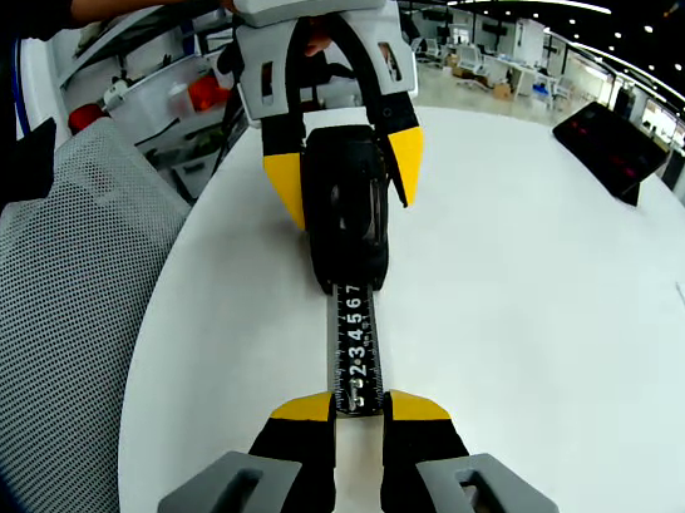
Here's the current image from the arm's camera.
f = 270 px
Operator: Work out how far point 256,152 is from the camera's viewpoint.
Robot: I'd say 33.3 cm.
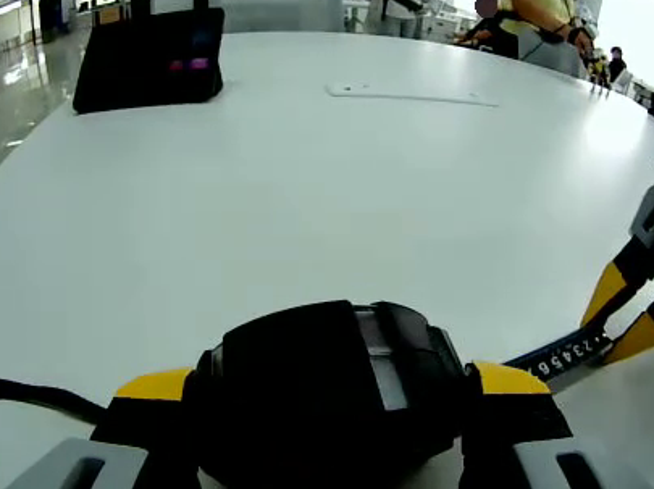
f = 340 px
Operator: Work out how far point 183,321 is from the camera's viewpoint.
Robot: I'd say 17.8 cm.
